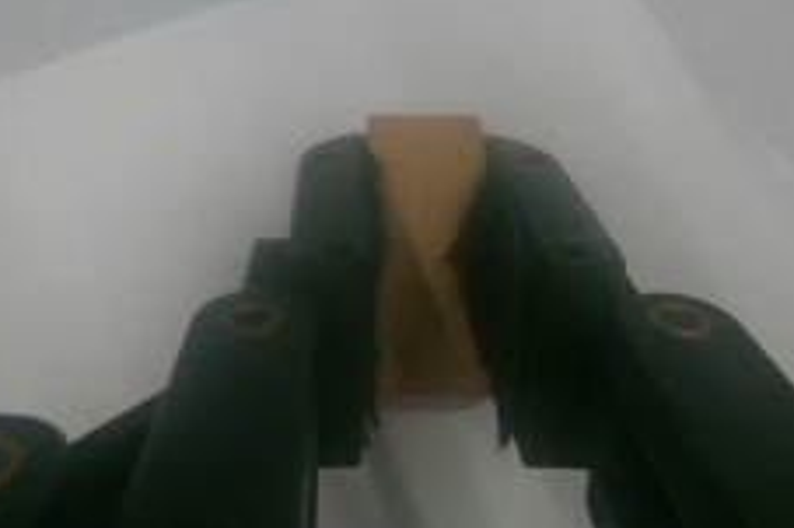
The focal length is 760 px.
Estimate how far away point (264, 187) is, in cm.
11.9
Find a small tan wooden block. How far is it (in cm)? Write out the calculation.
Position in the image: (424, 148)
Endpoints: (426, 116), (430, 403)
Span in pixels = sqrt((430 - 426)^2 + (403 - 116)^2) = 287 px
True span ≈ 3.5 cm
Distance = focal length * true span / span in pixels = 760 * 3.5 / 287 = 9.3 cm
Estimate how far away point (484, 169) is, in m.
0.093
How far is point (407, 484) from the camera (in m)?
0.104
